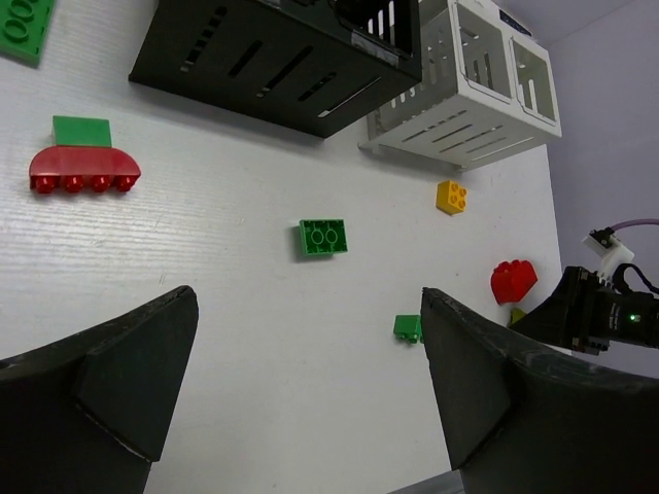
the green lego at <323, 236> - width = 3.3cm
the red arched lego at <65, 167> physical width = 2.5cm
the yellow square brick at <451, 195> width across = 3.8cm
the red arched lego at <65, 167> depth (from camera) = 24.9cm
